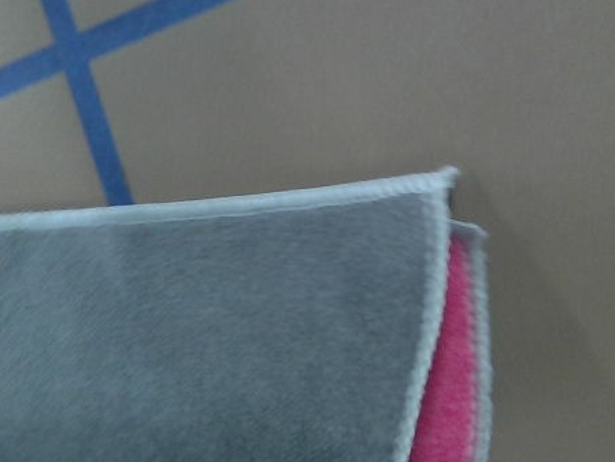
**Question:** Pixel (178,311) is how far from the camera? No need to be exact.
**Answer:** 21 centimeters

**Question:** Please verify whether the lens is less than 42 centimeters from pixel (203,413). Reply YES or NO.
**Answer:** YES

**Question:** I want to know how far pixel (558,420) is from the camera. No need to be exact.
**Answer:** 19 centimeters

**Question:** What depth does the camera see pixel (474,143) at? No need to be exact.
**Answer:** 18 centimeters

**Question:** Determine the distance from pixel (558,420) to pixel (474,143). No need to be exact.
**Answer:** 9 centimeters

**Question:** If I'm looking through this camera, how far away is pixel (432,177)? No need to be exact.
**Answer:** 19 centimeters

